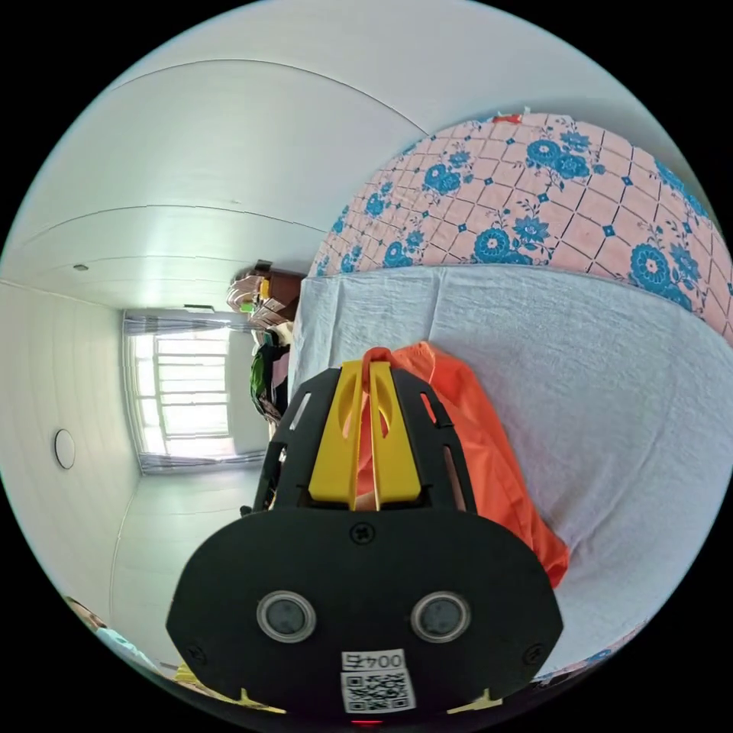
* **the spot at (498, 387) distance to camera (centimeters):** 18.3
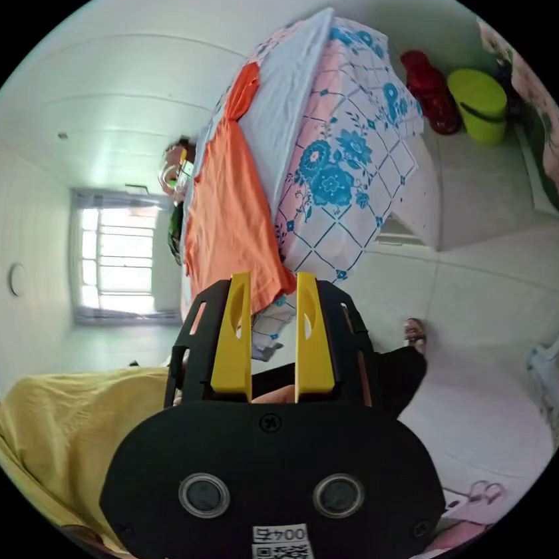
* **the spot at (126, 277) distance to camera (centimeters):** 268.0
